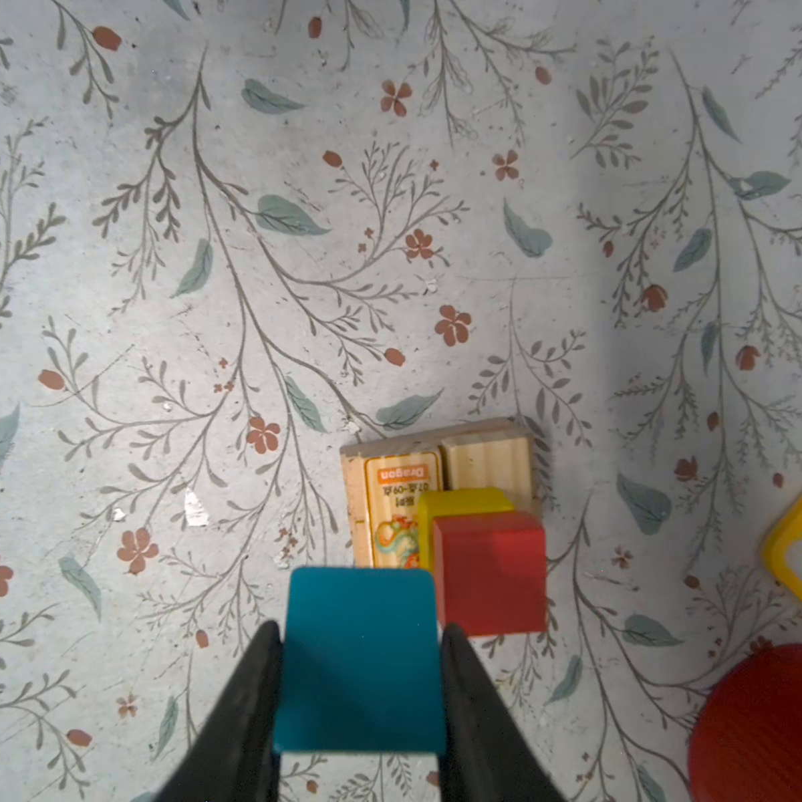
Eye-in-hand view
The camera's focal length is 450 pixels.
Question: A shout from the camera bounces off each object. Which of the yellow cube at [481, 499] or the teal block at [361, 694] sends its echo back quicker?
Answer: the teal block

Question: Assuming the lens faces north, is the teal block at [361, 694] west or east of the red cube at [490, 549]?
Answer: west

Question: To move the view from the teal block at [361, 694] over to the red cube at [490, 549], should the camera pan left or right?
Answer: right

